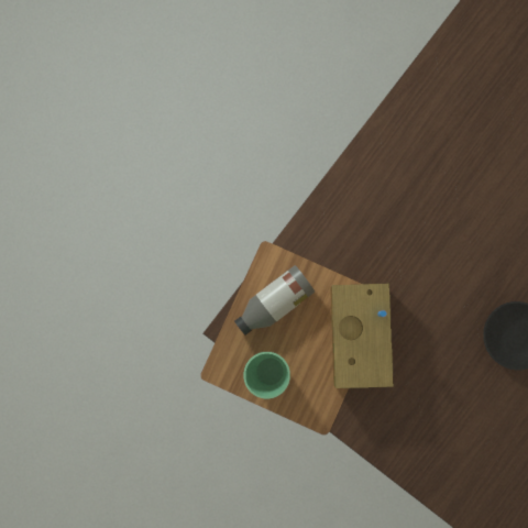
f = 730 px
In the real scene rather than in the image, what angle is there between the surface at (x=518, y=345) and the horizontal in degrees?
1 deg.
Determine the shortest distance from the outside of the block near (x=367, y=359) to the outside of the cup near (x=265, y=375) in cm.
7.1 cm.
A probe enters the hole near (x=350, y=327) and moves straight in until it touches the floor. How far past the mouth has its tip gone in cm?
2.6 cm.
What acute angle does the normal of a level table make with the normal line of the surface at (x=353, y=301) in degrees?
0 deg.
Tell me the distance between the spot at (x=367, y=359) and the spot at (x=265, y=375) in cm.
17.9 cm.
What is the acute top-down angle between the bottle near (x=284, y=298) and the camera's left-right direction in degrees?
37 deg.
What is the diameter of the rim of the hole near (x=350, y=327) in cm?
3.8 cm.
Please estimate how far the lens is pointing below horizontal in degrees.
84 deg.
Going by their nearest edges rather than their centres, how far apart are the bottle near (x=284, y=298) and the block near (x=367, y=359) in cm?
2.6 cm.
